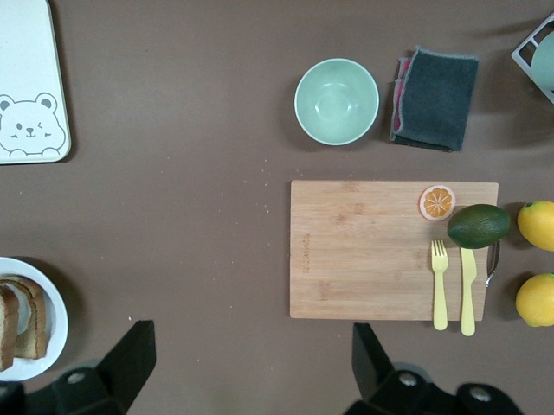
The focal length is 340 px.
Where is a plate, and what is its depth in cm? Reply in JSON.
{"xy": [23, 369], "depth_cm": 60.7}
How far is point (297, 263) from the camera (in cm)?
56.1
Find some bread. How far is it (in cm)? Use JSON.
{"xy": [9, 298], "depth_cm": 53.4}
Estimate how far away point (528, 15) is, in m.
0.494
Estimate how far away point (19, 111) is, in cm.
54.9
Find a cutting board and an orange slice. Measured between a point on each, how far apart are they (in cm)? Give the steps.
Cutting board: at (360, 233), depth ≈ 54.7 cm
Orange slice: at (437, 201), depth ≈ 52.9 cm
Difference in the image plane ≈ 13.0 cm
Depth difference = 54.7 - 52.9 = 1.8 cm
Distance = √(difference in the image plane² + depth difference²) = √(13.0² + 1.8²) = 13.1 cm
